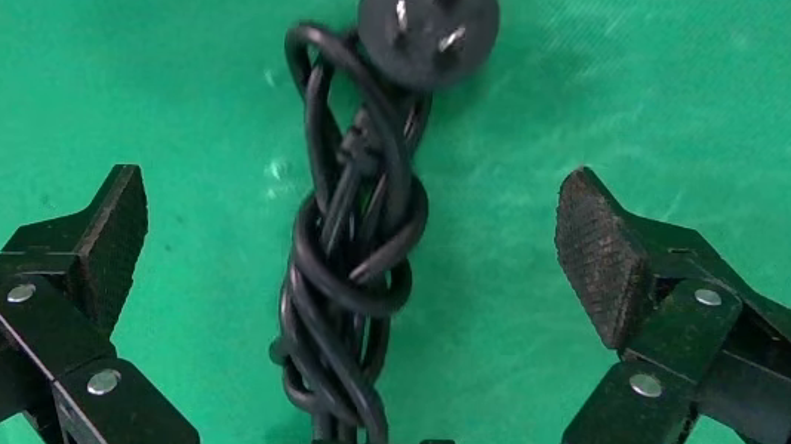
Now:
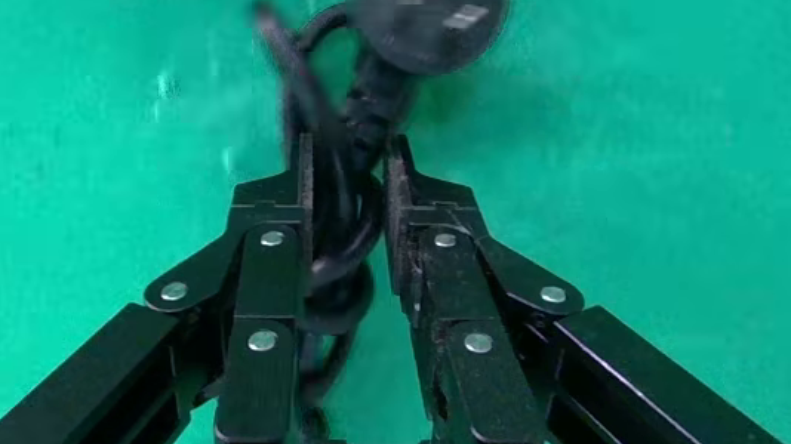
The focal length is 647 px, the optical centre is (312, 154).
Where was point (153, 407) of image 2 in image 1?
on the gripper
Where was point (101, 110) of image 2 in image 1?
[216, 190]
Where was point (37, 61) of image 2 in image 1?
[157, 149]
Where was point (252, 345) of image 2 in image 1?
on the gripper
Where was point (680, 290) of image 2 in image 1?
hidden
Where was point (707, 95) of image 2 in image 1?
[784, 159]
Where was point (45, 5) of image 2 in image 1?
[162, 100]
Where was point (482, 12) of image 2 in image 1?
moved
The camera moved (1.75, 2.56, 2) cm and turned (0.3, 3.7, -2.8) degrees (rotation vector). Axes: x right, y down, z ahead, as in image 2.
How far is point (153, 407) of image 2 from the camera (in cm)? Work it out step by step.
Match in image 1: it moves with the camera, so can't triangulate
Estimated depth ≈ 9.9 cm
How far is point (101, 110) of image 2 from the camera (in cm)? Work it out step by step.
Match in image 1: (216, 190)
Lens distortion: small
Without the rotation = (216, 190) rotated by (-0.3, -3.7, 2.8) degrees = (171, 188)
Shift in y = 188 - 110 = 78 px
Pixels from centre = 188 - 154 = 34 px
Depth = (focal length · move down - pixels from centre · move ahead) / shift = (647 · 2.56 - 34 · 2) / 78 = (1656.32 - 68) / 78 = 1588.32 / 78 = 20.4 cm
